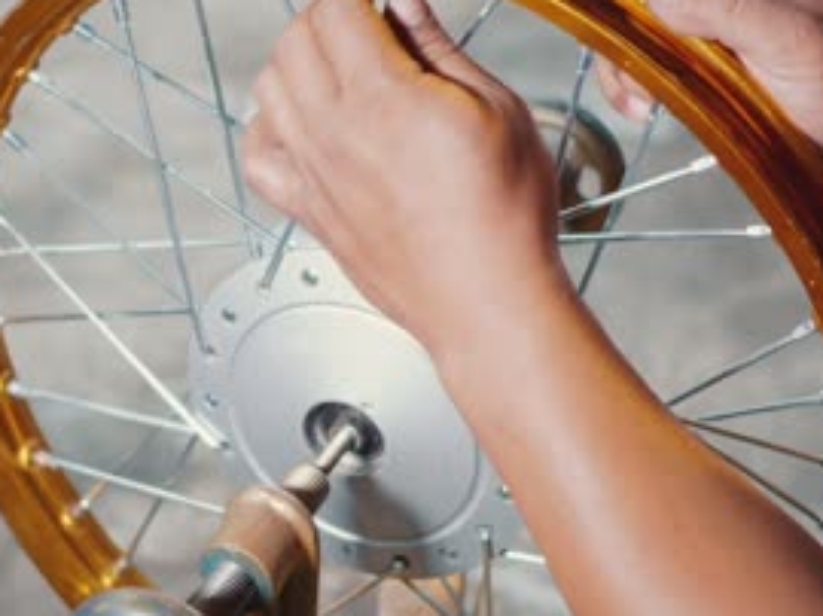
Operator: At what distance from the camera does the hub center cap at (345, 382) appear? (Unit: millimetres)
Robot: ~1221 millimetres
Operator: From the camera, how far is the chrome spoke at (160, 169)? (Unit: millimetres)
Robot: ~1239 millimetres
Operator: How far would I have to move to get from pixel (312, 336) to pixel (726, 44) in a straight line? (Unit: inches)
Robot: ~9.5 inches
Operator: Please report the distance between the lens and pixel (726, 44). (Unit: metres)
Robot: ~1.082 metres
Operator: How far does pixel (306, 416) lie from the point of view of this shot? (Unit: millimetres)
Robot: ~1246 millimetres
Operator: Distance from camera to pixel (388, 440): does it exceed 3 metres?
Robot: nope
